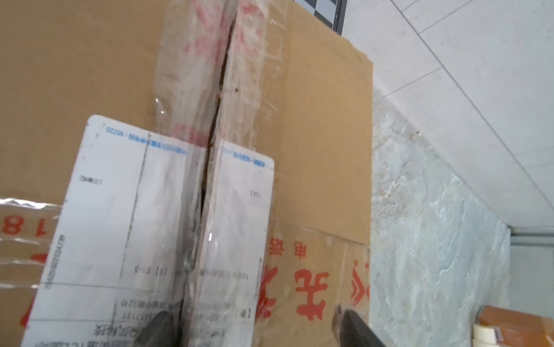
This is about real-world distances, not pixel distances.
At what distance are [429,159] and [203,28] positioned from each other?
0.450m

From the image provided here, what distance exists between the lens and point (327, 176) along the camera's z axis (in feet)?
0.450

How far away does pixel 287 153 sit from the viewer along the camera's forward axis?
0.125 meters

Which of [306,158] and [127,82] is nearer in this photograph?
[127,82]

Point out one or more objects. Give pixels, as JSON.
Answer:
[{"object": "red characters", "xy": [311, 293]}]

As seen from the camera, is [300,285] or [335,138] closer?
[300,285]

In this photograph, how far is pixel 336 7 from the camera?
1.063ft

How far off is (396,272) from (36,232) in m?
0.392

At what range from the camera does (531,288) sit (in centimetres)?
58.3

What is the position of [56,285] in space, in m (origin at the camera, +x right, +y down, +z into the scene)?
(-0.069, 0.032, 0.074)

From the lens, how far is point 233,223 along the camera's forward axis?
0.343 ft

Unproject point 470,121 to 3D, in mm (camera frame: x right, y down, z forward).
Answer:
(297, -74, 441)

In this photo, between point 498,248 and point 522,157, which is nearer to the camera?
point 522,157

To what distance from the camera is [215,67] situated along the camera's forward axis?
0.114 m

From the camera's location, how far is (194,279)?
9.4 centimetres

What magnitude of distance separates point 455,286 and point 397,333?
16.3 centimetres

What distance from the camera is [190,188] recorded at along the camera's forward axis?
0.328ft

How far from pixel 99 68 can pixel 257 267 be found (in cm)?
9.4
